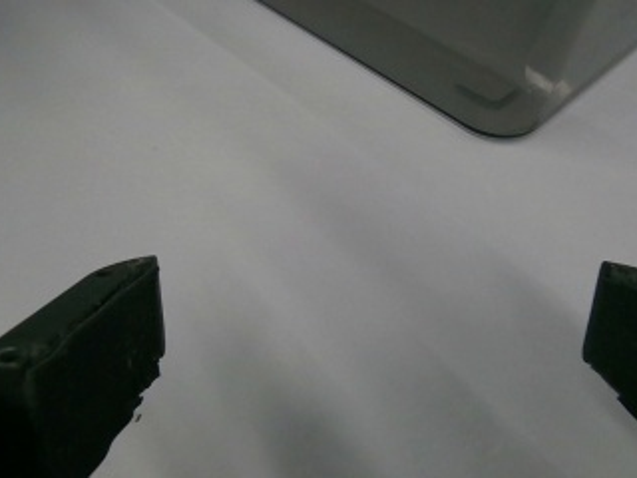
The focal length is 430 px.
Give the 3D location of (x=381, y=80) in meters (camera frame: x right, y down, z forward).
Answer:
(0.029, -0.074, 0.201)

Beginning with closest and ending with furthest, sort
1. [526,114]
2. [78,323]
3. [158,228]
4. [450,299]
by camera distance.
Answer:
[78,323] → [450,299] → [158,228] → [526,114]

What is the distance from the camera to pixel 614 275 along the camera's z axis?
7.8cm

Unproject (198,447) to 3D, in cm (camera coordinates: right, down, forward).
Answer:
(-3.3, 5.7, 11.8)

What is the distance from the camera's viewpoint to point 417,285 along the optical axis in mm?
141

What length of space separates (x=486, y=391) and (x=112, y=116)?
0.19m

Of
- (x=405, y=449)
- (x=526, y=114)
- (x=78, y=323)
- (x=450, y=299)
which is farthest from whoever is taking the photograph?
(x=526, y=114)

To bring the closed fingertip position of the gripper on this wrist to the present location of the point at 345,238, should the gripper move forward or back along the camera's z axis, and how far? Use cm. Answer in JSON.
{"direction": "forward", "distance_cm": 4.1}

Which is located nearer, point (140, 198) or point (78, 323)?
point (78, 323)

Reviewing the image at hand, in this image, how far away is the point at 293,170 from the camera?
0.568 feet

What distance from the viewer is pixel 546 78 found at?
0.20 metres

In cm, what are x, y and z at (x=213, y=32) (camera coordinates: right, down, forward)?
(-5.6, -11.1, 23.2)

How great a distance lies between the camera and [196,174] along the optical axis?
175mm

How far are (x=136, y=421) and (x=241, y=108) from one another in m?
0.13

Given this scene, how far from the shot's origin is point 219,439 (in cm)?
11.9

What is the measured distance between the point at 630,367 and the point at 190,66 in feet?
0.70

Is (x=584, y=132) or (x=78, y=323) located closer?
(x=78, y=323)

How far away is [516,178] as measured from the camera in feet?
0.54

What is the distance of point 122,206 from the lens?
168mm

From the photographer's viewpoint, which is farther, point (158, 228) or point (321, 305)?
point (158, 228)

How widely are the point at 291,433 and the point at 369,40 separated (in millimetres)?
186

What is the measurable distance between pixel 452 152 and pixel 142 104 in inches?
5.57

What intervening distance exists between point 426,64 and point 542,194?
87 millimetres

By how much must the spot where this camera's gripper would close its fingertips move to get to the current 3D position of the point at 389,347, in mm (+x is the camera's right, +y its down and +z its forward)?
(10, 26, 18)

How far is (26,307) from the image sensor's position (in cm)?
14.6

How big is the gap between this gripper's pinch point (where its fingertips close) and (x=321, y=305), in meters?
0.03

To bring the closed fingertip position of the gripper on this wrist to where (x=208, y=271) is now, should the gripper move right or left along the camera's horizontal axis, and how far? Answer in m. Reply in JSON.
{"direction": "left", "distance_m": 0.050}
